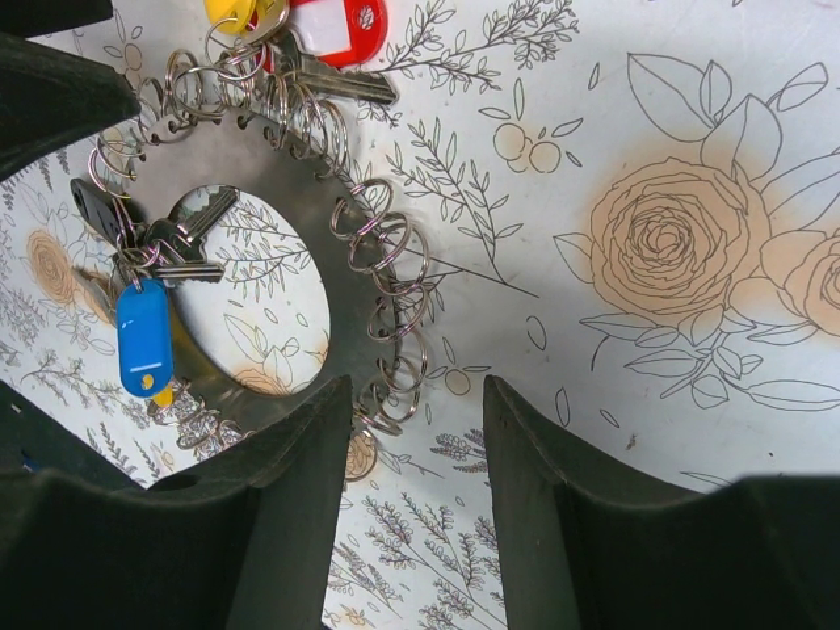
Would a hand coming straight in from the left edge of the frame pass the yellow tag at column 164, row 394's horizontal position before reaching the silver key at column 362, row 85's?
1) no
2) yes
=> 2)
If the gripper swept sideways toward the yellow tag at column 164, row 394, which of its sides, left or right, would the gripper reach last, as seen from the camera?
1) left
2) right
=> 1)
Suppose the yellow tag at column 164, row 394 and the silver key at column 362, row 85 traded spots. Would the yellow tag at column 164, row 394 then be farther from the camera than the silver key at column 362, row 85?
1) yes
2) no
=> 2)
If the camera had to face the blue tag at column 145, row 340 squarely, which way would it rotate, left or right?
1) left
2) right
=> 1)
